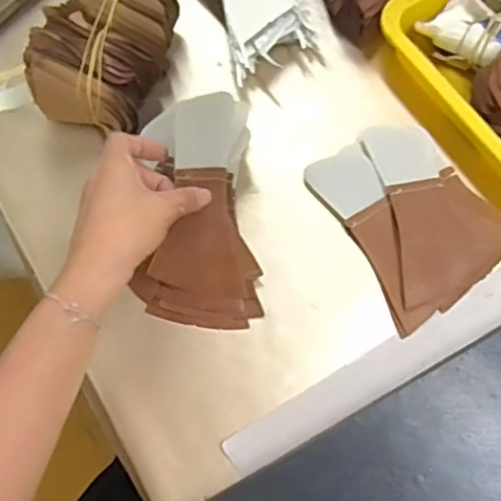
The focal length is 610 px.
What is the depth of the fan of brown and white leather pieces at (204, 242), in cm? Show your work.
Edge pixels: (198, 96), (207, 329)
Real span: about 18.3 cm
Span in pixels = sqrt((207 - 198)^2 + (329 - 96)^2) = 233 px
Distance = focal length * real span / span in pixels = 610 * 18.3 / 233 = 47.9 cm
